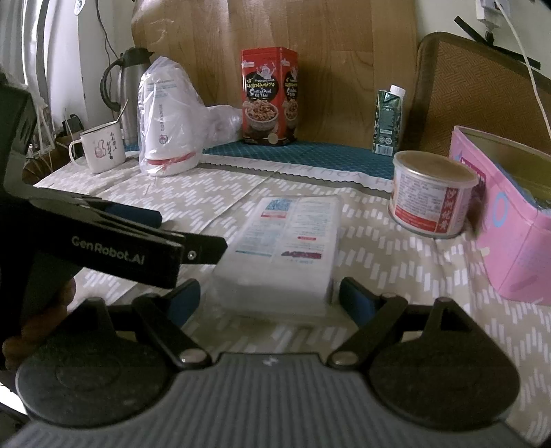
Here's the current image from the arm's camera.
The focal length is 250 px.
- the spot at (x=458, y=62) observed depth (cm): 29
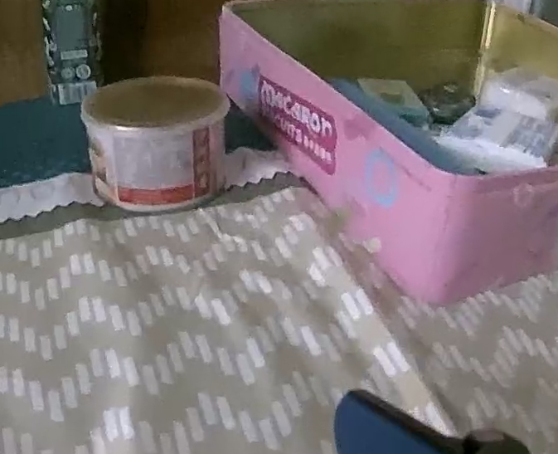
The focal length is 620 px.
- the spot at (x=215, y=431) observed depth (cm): 22
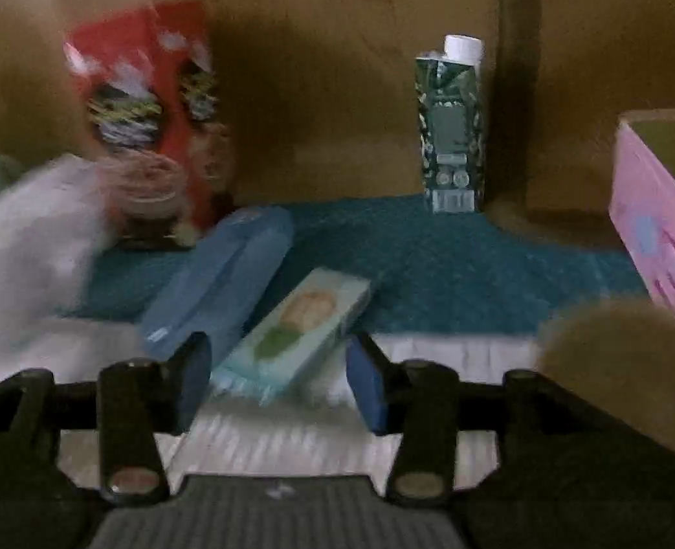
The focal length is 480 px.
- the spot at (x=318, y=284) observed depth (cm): 26
